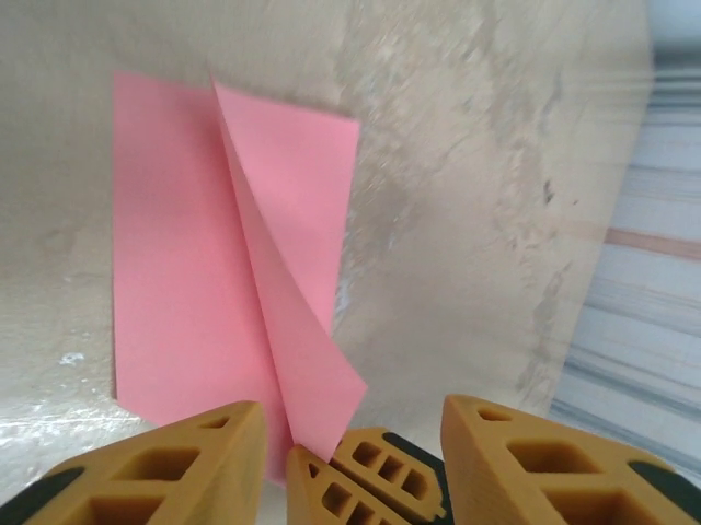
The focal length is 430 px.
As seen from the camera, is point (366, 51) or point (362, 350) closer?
point (366, 51)

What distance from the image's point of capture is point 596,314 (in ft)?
2.23

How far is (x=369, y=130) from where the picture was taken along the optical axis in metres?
0.20

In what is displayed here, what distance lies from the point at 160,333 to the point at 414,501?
0.12 meters

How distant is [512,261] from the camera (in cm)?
37.2

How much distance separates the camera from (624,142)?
1.943ft

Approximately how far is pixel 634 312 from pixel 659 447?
0.643ft

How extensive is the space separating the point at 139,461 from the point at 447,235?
0.763ft

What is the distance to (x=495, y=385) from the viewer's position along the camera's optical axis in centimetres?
42.7

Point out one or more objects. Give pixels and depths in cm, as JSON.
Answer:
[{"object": "paper", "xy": [176, 275], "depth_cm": 14.2}]

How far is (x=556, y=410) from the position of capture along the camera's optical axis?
0.69 m

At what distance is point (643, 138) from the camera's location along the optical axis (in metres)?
0.68

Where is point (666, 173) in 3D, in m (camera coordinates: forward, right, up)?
(0.654, 0.496, 0.134)

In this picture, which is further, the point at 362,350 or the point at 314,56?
the point at 362,350

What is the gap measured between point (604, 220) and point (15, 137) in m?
0.69

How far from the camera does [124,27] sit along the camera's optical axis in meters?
0.11

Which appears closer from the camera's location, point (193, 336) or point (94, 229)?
point (94, 229)

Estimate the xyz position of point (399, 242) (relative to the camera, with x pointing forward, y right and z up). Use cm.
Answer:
(23.5, 2.9, 1.0)
